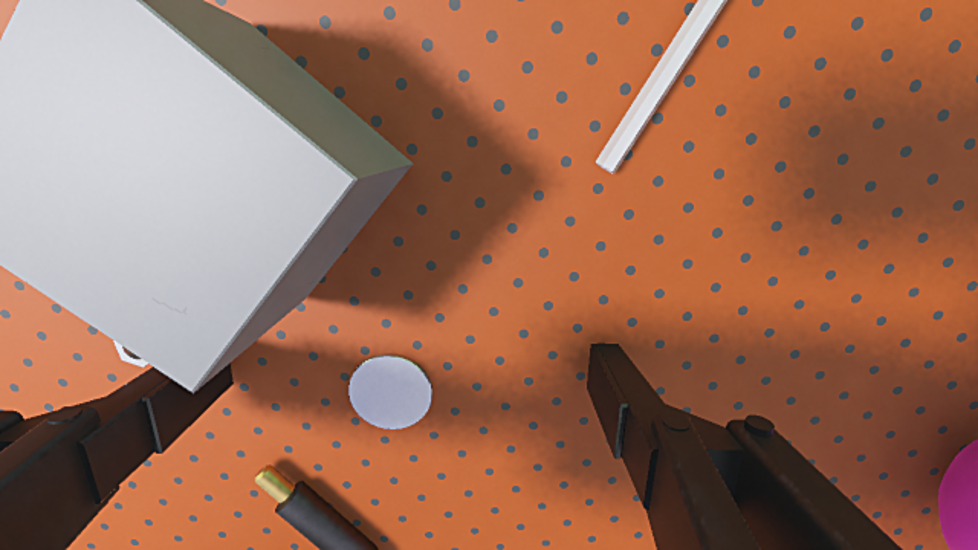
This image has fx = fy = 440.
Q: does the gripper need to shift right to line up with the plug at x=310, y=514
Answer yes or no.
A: no
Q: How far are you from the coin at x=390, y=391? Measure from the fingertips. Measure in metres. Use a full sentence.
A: From the fingertips, the distance to the coin at x=390, y=391 comes to 0.010 metres.
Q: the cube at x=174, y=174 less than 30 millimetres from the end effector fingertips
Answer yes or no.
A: no
